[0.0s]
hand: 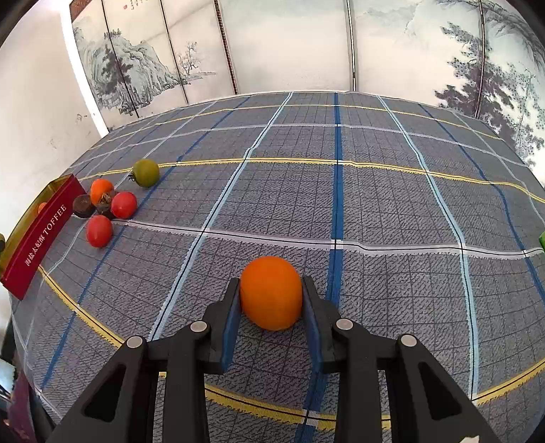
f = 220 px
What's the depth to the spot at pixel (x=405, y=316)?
About 10.1 centimetres from the camera.
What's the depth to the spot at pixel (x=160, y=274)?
Maybe 14.9 centimetres.
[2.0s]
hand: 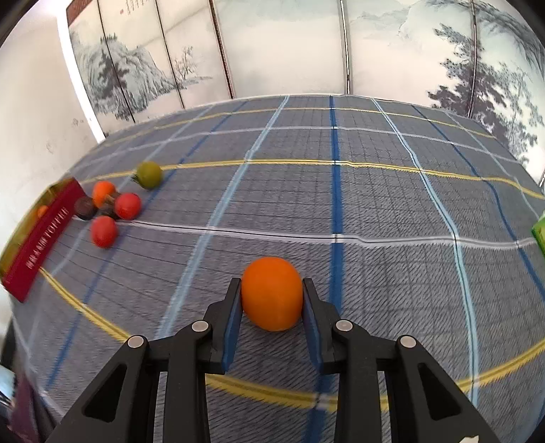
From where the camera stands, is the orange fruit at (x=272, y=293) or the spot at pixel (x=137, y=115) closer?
The orange fruit at (x=272, y=293) is nearer.
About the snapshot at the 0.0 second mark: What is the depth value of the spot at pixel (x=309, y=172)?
Maybe 21.1 centimetres.
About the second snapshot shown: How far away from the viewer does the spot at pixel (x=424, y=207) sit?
Estimated at 16.6 centimetres.
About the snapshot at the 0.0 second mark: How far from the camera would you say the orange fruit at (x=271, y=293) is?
It's about 9.8 centimetres away.
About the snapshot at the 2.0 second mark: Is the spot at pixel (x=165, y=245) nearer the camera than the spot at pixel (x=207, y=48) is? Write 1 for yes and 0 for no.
1
